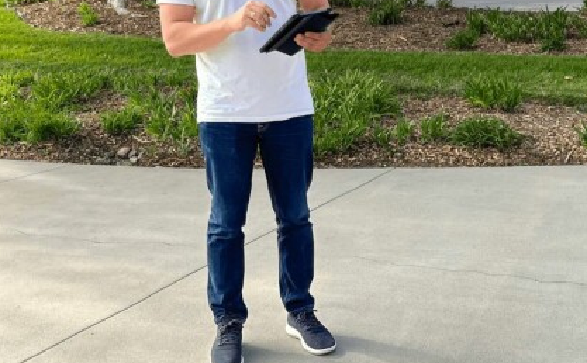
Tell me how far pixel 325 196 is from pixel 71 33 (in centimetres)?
696

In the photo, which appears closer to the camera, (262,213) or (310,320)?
(310,320)

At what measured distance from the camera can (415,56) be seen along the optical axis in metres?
9.56

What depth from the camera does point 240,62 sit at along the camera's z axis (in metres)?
3.39

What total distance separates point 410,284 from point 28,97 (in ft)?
17.4

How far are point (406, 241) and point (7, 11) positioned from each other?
10701 millimetres

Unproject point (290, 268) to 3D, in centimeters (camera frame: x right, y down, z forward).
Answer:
(-1, 33, 369)

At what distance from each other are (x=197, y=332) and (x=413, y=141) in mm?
3429

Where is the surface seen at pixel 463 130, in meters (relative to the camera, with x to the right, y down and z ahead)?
(1.20, -0.36, 6.74)

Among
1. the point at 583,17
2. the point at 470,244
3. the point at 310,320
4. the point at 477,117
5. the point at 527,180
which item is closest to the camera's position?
the point at 310,320

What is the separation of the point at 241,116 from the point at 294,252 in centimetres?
59

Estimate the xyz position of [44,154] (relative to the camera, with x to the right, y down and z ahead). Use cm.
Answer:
(-182, -20, 724)

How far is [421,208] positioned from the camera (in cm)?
549

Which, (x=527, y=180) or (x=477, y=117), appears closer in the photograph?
(x=527, y=180)

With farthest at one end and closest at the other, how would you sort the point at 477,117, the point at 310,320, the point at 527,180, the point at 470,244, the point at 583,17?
1. the point at 583,17
2. the point at 477,117
3. the point at 527,180
4. the point at 470,244
5. the point at 310,320

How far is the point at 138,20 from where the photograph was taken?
1253 cm

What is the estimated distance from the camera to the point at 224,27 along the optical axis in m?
3.22

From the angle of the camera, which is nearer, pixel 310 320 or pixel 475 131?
pixel 310 320

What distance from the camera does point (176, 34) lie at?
3.39m

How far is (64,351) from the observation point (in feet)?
12.3

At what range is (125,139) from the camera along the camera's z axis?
24.0 ft

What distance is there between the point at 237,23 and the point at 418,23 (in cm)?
888

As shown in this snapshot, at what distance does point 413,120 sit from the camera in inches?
293
